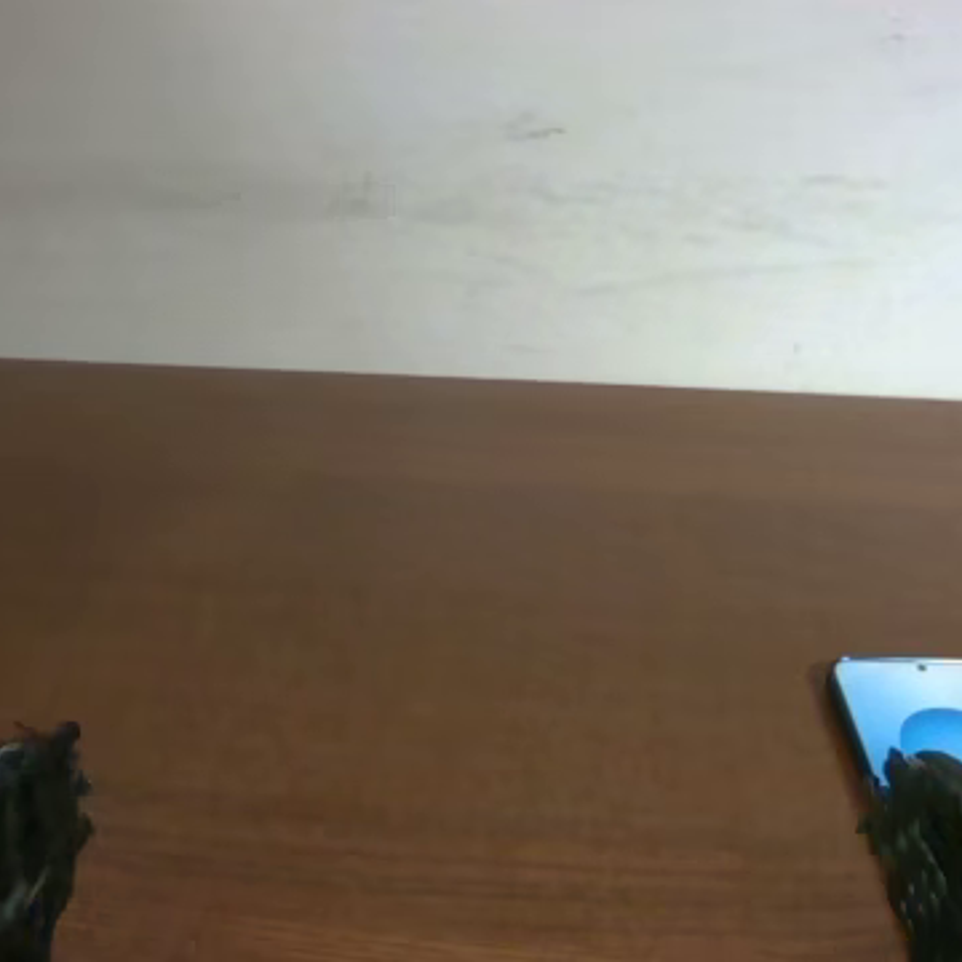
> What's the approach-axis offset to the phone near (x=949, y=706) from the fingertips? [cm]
Roughly 19.3 centimetres
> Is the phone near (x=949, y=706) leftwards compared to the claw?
No
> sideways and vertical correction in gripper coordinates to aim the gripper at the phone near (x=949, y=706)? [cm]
17.7 centimetres right; 15.3 centimetres down
